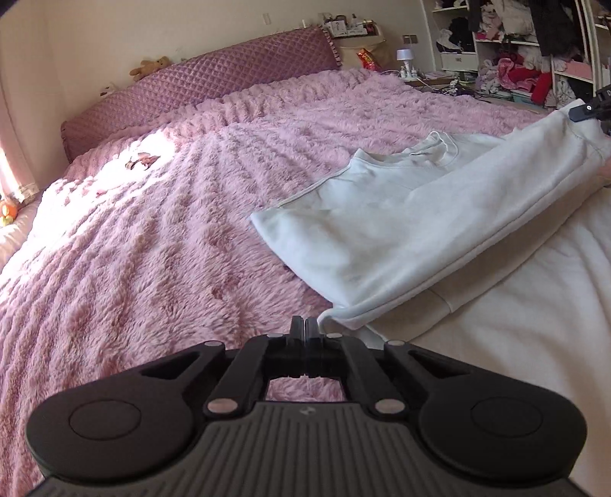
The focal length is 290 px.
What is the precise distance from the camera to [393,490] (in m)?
0.035

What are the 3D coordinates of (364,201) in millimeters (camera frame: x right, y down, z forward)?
(69, -64, 329)

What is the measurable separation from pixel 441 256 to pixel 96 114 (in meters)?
2.167

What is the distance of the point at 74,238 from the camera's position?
53.3cm

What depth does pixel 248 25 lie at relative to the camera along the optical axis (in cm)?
158.4

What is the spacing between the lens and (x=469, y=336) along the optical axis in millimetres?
165

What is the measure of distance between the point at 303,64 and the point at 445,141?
5.367 feet

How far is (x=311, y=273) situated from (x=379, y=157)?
0.306m

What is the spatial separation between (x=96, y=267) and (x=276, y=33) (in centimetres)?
201.3

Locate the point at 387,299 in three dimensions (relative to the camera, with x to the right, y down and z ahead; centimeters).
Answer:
(4.9, 2.7, 16.6)

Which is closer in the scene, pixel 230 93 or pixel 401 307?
pixel 401 307

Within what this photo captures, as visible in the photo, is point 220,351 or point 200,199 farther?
point 200,199

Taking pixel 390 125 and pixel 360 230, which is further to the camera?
pixel 390 125

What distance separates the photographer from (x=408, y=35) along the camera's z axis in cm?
189.5

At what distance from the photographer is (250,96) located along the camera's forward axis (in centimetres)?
146.6

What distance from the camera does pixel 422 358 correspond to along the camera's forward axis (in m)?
0.086

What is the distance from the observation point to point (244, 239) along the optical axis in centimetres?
32.3

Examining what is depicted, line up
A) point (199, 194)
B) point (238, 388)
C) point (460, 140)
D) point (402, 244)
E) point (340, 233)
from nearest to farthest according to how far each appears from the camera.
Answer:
point (238, 388) < point (402, 244) < point (340, 233) < point (460, 140) < point (199, 194)

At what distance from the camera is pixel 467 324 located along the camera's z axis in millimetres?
174

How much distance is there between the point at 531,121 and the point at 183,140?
1.426 meters

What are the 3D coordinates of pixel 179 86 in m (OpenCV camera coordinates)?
(-0.826, -1.098, 1.485)

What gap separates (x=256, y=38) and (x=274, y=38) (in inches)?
9.97

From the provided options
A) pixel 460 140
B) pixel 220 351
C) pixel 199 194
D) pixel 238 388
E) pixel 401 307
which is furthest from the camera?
pixel 199 194
